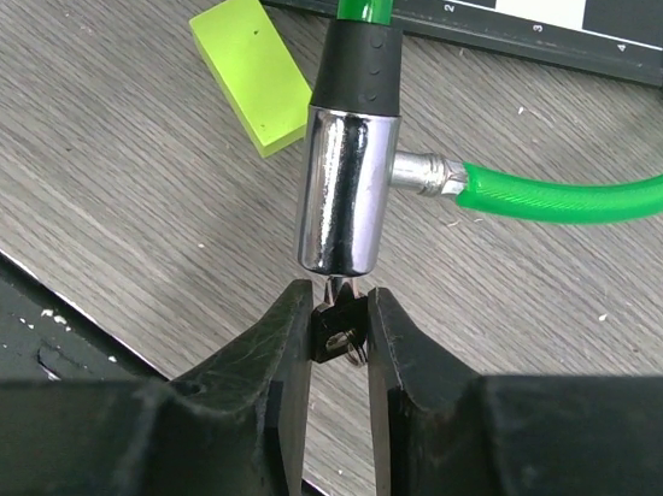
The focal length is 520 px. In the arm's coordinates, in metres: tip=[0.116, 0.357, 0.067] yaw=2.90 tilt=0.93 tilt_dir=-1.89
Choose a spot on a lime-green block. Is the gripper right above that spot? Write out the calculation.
Lime-green block: at (242, 47)
Where the gripper would land: (339, 297)
Offset right in the image ≈ -0.031 m
Offset up in the image ≈ 0.083 m
Image right, in the arm's axes = (cos(yaw), sin(yaw)) = (cos(2.90), sin(2.90)) = (-0.971, 0.239)
Image up, in the arm's axes = (-sin(yaw), cos(yaw)) = (-0.239, -0.971)
Move = offset right × image right + offset up × image up = -0.031 × (-0.971, 0.239) + 0.083 × (-0.239, -0.971) = (0.010, -0.088) m
Goal = tip + move = (0.116, 0.357) + (0.010, -0.088) = (0.126, 0.269) m
Length of the move = √(0.010² + (-0.088)²) = 0.089 m
Lined up (within 0.02 m)? 0.089 ≥ 0.02, so no
